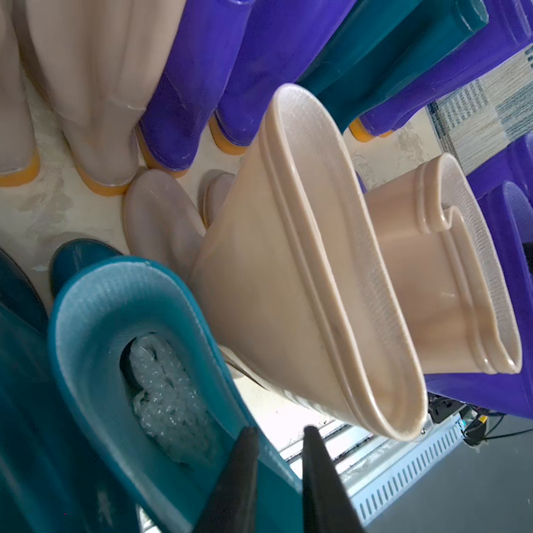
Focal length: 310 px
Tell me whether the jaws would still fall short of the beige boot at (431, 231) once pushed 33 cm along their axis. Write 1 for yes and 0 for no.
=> 0
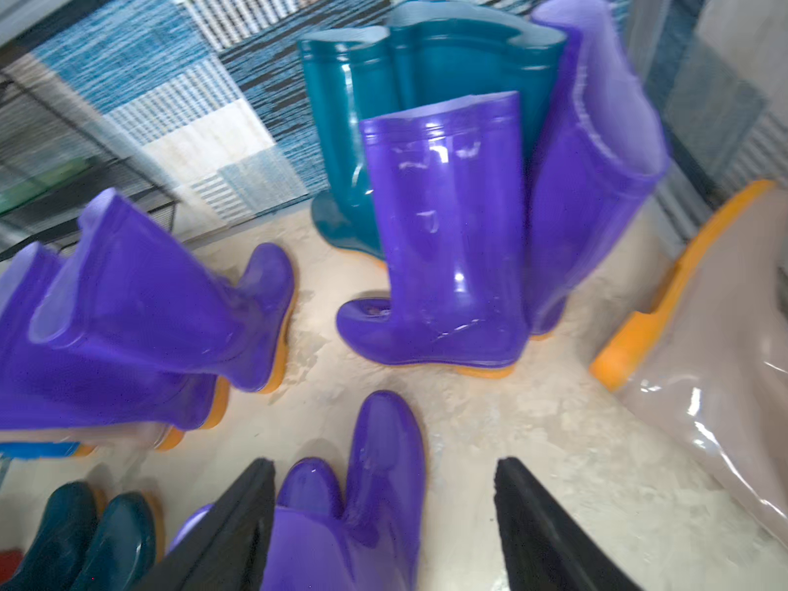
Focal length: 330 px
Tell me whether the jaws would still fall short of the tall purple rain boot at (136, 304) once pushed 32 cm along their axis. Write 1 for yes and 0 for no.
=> 0
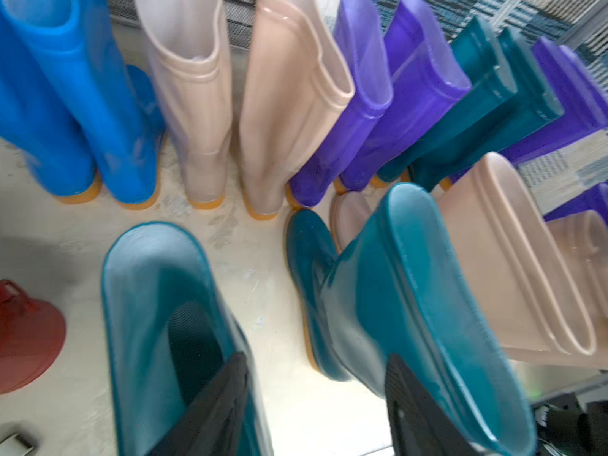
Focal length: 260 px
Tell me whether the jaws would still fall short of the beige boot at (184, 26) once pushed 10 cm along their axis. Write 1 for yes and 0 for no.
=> 1
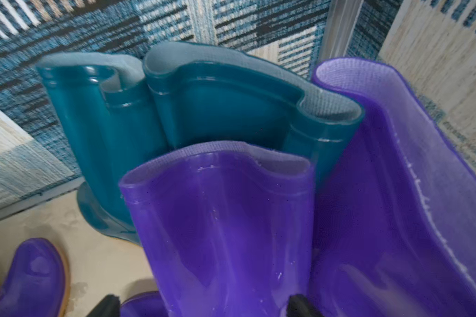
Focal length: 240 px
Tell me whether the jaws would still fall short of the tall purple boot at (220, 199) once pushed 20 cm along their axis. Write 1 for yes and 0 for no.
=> 0
